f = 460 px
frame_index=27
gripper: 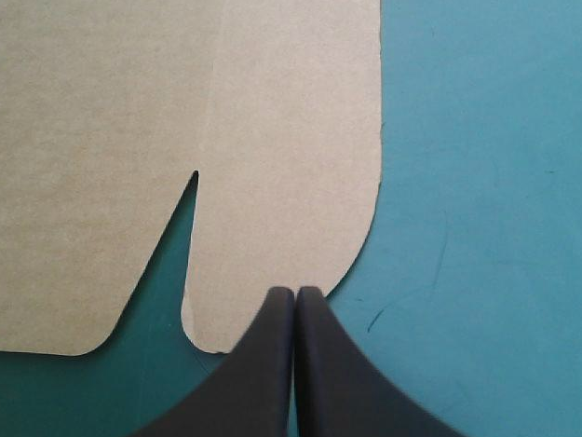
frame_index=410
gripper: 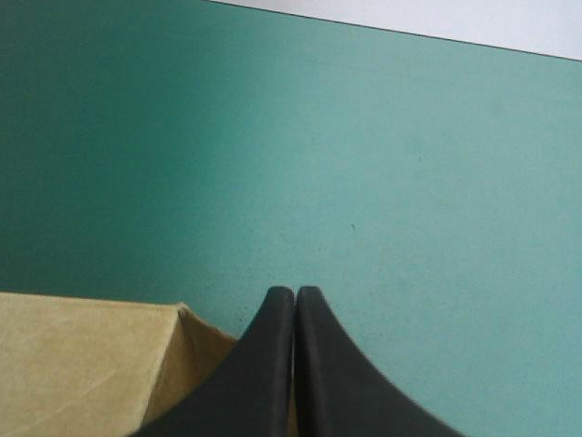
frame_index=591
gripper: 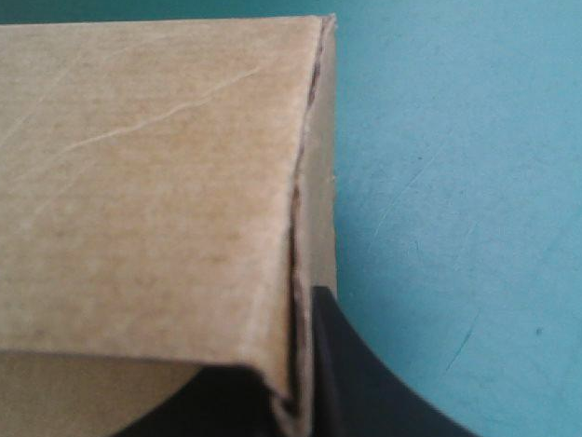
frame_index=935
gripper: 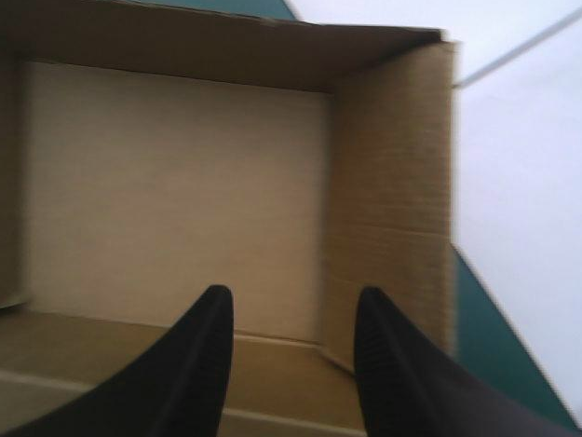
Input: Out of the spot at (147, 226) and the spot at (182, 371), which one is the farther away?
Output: The spot at (147, 226)
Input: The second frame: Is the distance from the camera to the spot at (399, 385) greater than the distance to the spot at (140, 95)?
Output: No
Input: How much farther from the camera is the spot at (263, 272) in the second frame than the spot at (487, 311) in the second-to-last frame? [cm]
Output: 10.9 centimetres
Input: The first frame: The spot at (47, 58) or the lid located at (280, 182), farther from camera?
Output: The spot at (47, 58)
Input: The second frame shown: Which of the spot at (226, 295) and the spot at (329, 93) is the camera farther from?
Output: The spot at (329, 93)
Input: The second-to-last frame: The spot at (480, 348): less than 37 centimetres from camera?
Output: Yes
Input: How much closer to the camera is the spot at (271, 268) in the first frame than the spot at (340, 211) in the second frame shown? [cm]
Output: 16.4 centimetres
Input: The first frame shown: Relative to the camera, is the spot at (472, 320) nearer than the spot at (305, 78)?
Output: Yes
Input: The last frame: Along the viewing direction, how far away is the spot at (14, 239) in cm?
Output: 32.1 centimetres
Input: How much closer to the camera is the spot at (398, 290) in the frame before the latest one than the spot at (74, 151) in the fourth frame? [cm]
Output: 5.4 centimetres
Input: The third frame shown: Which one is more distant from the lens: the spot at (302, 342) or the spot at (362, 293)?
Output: The spot at (362, 293)
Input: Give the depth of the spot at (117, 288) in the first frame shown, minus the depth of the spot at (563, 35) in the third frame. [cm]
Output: -4.2 centimetres
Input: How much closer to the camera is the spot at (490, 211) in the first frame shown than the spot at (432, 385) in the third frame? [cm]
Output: 3.8 centimetres
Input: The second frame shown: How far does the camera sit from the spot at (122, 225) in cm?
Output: 38.7 centimetres
